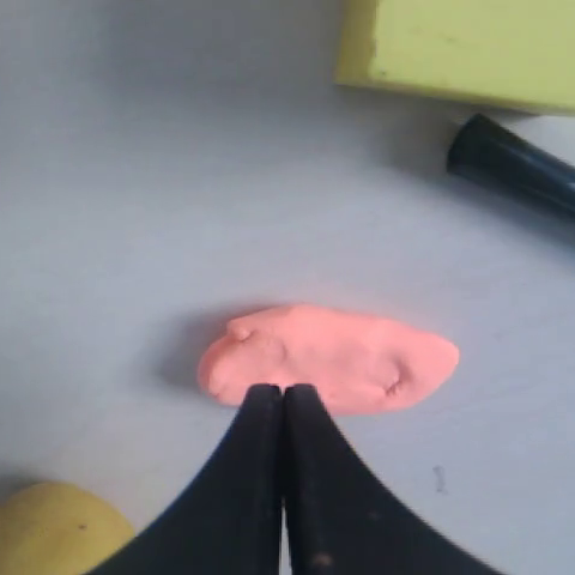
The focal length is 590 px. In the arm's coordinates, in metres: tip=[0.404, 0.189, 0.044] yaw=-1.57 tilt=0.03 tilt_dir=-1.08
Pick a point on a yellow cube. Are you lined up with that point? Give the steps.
Yellow cube: pixel (570, 56)
Spot straight below the gripper: (276, 325)
Error right in the picture ≈ 0.049 m
Error up in the picture ≈ 0.072 m
Picture right, in the arm's axes = (cos(yaw), sin(yaw)) = (cos(-1.57), sin(-1.57)) = (0.001, -1.000)
Picture up, in the arm's axes = (-sin(yaw), cos(yaw)) = (1.000, 0.001)
Move = error right × picture right + error up × picture up = 0.049 × (0.001, -1.000) + 0.072 × (1.000, 0.001) = (0.072, -0.049) m
Goal = tip + move = (0.404, 0.189) + (0.072, -0.049) = (0.476, 0.140) m
Distance to move = √(0.072² + (-0.049)²) = 0.087 m
Lined up (within 0.02 m)? 0.087 ≥ 0.02, so no
